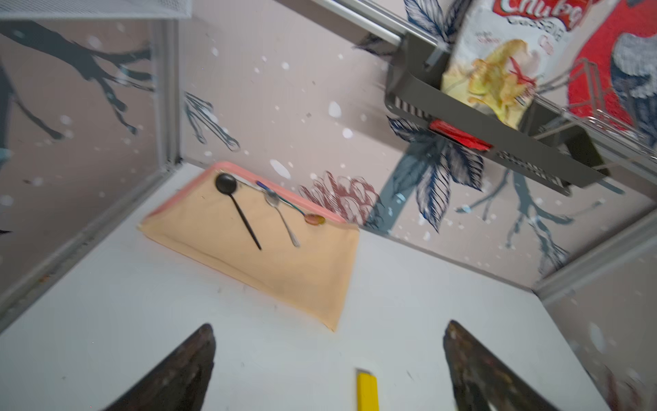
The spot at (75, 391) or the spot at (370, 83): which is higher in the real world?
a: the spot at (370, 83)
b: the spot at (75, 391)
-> a: the spot at (370, 83)
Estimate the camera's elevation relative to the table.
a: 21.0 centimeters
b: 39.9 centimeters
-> b: 39.9 centimeters
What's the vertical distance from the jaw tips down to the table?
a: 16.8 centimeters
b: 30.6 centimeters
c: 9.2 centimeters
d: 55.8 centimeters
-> b: 30.6 centimeters
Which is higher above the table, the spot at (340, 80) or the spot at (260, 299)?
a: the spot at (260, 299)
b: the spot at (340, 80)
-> b: the spot at (340, 80)
